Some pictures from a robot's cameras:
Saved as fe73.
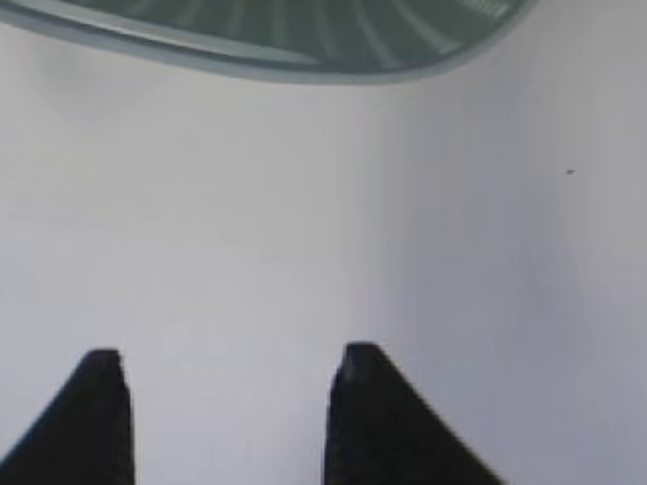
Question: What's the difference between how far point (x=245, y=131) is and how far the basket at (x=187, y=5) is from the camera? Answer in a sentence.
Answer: Along the optical axis, point (x=245, y=131) is offset behind the basket at (x=187, y=5) by 0.052 m.

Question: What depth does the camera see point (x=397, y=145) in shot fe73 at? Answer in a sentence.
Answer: The distance between the lens and point (x=397, y=145) in shot fe73 is 0.279 m.

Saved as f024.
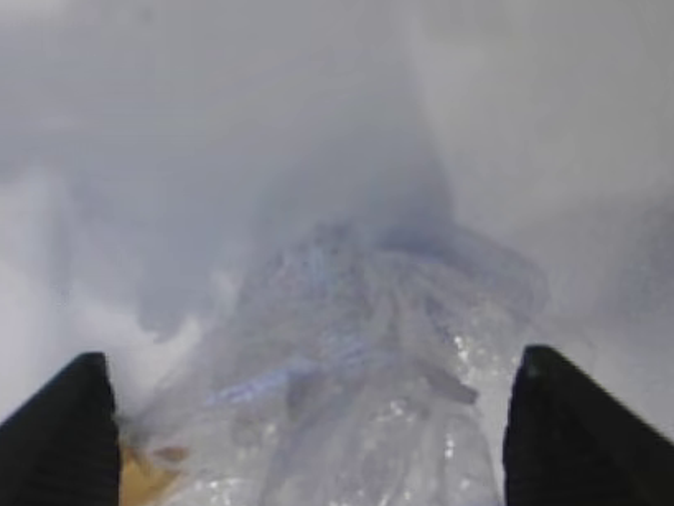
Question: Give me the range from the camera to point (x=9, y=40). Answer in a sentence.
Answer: From where the picture was taken, point (x=9, y=40) is about 0.132 m away.

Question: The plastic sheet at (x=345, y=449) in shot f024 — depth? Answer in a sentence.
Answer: Seen from the camera, the plastic sheet at (x=345, y=449) in shot f024 lies at a depth of 0.152 m.

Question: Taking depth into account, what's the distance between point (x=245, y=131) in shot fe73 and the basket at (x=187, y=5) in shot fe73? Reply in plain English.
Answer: Straight-line distance, point (x=245, y=131) in shot fe73 to the basket at (x=187, y=5) in shot fe73: 0.058 m.

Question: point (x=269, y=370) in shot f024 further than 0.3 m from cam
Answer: no

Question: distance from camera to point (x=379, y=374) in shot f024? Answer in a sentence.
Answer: The camera is separated from point (x=379, y=374) in shot f024 by 0.147 m.

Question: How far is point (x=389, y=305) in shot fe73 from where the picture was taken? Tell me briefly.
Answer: The depth of point (x=389, y=305) in shot fe73 is 0.291 m.

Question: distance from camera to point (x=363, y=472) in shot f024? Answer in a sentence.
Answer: The range from the camera to point (x=363, y=472) in shot f024 is 0.154 m.

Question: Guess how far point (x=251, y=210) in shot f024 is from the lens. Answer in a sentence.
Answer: Point (x=251, y=210) in shot f024 is at a depth of 0.139 m.

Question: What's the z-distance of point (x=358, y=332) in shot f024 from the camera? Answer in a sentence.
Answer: Relative to the camera, point (x=358, y=332) in shot f024 sits at a depth of 0.145 m.

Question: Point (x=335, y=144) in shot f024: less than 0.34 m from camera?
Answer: yes

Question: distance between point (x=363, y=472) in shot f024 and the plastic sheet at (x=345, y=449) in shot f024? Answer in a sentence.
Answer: The distance separating point (x=363, y=472) in shot f024 and the plastic sheet at (x=345, y=449) in shot f024 is roughly 0.006 m.

